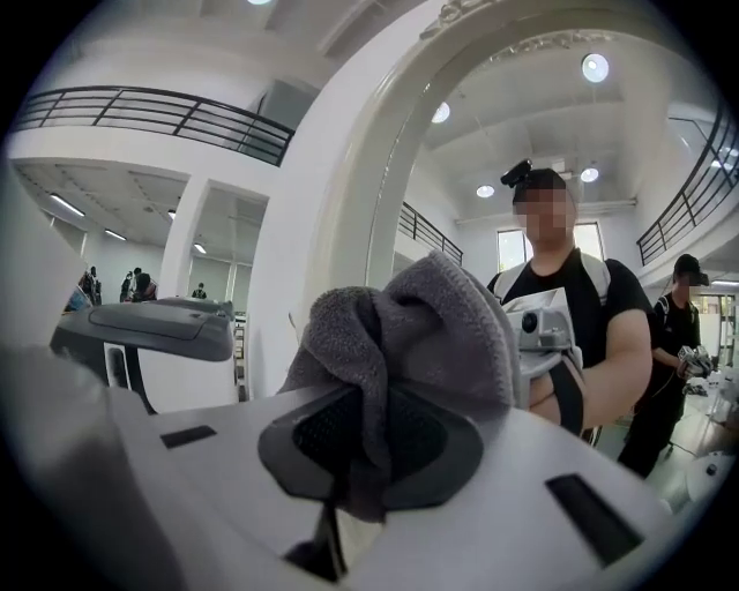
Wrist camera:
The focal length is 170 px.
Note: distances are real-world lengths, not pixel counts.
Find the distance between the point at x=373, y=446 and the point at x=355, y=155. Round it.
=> About 21 cm
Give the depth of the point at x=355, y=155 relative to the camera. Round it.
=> About 12 cm
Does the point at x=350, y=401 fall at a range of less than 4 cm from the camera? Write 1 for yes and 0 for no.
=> 0
